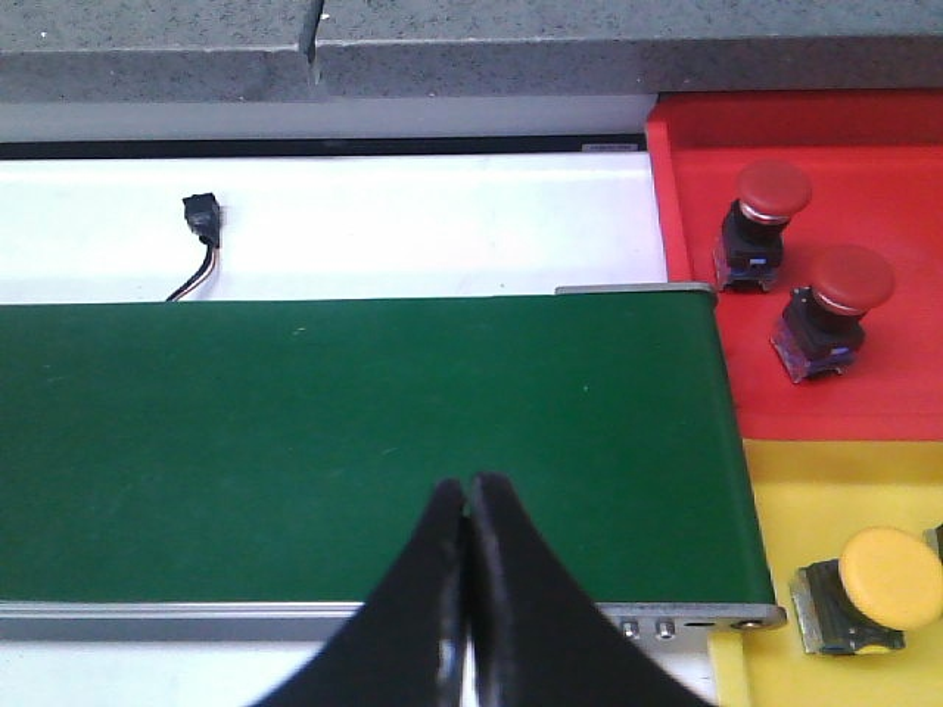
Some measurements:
offset fingertips→the yellow button at (892, 575), gripper frame, all three axes
Reply in plain English.
Answer: Roughly 0.156 metres to the right, 0.110 metres down and 0.130 metres forward.
left/right distance from the fingertips to the yellow tray at (819, 492)
Tell me briefly.
Answer: 0.174 metres to the right or so.
In this picture, how far from the camera is the yellow tray at (819, 492)? Tell me briefly.
Answer: 0.369 metres from the camera.
